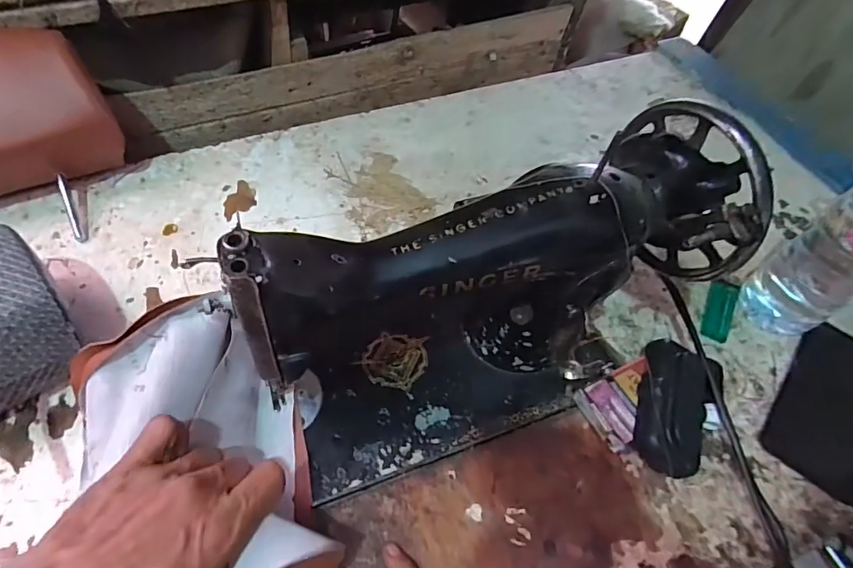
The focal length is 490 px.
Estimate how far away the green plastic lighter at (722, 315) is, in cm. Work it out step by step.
Opposite edges: (726, 280), (711, 340)
Actual size ~ 6.0 cm
Apparent size = sqrt((726 - 711)**2 + (340 - 280)**2) = 62 px
Distance = focal length * actual size / apparent size = 490 * 6.0 / 62 = 47.4 cm
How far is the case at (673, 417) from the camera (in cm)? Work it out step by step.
Opposite edges: (682, 346), (662, 474)
Actual size ~ 10.6 cm
Apparent size = sqrt((682 - 662)**2 + (474 - 346)**2) = 130 px
Distance = focal length * actual size / apparent size = 490 * 10.6 / 130 = 40.0 cm
